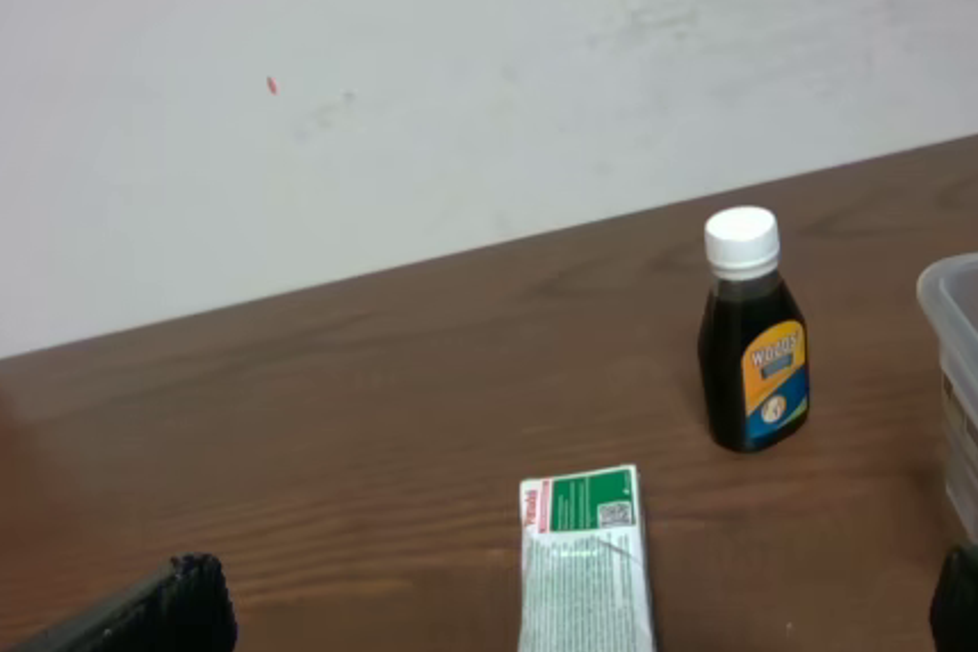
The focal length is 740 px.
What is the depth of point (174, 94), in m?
0.554
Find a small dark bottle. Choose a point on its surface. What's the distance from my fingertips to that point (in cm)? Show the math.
Where the fingertips would meet: at (556, 588), depth ≈ 9.5 cm
Small dark bottle: at (753, 327), depth ≈ 31.5 cm
Ahead = object depth - fingertip depth = 31.5 - 9.5 = 22.0 cm
Right of the fingertips ≈ 8.1 cm
Down from the fingertips ≈ -3.3 cm
Total distance = sqrt(ahead^2 + right^2 + down^2) = sqrt(22.0^2 + 8.1^2 + (-3.3)^2) = 23.7 cm
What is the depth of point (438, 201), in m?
0.606
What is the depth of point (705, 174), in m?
0.603
